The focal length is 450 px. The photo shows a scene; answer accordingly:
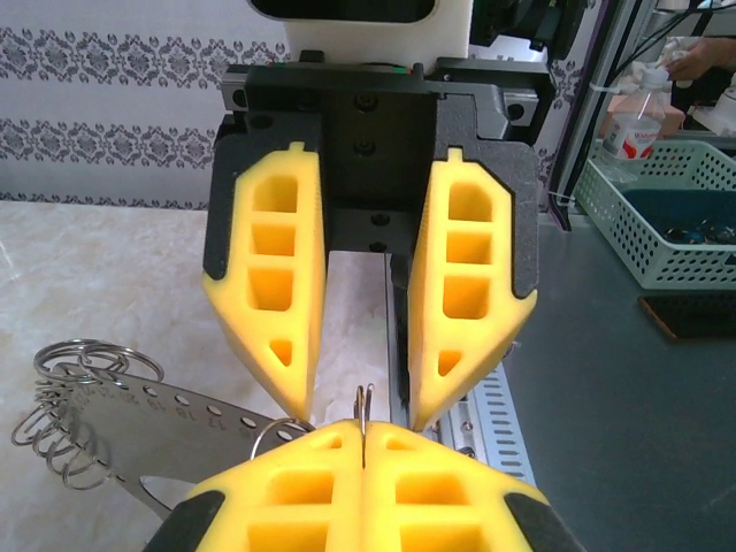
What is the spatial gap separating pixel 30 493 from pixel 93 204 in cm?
56.9

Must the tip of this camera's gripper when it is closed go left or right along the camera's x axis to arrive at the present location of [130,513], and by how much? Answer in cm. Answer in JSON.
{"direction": "left", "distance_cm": 19.1}

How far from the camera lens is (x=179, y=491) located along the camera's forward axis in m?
0.383

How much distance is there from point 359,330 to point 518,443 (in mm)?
211

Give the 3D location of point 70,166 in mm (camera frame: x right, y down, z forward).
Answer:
(-494, -194, 762)

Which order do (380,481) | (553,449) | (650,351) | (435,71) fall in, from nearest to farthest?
(380,481) < (435,71) < (553,449) < (650,351)

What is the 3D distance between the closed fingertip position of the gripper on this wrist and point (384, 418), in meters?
0.373

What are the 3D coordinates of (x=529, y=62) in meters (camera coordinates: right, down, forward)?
(0.051, -0.065, 0.135)

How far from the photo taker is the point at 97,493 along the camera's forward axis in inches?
15.03

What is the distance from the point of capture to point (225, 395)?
1.523ft

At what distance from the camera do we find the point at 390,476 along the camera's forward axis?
7.0 cm

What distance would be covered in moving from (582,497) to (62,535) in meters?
0.437

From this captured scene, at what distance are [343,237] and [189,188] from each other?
2.286ft

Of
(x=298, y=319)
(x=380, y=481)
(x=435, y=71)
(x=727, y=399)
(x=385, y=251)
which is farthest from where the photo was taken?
(x=727, y=399)

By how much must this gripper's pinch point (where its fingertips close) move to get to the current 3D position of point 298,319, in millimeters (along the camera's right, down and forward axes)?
(-15, -25, 8)

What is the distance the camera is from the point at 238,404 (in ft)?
1.500

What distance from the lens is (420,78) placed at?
126 mm

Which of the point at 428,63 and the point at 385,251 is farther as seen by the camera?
the point at 385,251

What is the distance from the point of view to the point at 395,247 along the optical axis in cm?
16.8

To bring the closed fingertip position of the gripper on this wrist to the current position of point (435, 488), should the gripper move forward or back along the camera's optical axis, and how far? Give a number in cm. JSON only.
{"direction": "back", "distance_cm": 2.0}

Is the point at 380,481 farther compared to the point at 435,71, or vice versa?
the point at 435,71

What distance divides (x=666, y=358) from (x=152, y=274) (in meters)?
0.652

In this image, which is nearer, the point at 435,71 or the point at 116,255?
the point at 435,71

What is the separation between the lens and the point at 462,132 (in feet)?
0.377

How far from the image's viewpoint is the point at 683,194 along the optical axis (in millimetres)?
699

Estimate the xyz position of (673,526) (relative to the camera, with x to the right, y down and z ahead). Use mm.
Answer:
(267, 210, 383)

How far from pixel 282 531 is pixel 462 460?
0.031 metres
